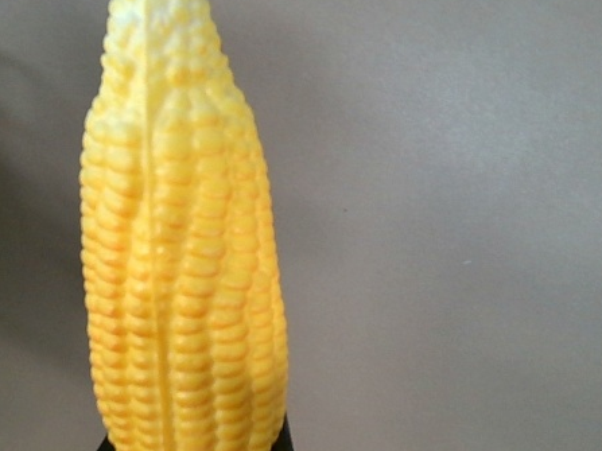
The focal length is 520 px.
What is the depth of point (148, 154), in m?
0.10
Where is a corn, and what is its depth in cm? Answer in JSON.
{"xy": [178, 248], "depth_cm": 10.6}
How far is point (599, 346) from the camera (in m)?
0.31
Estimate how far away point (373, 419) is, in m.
0.35
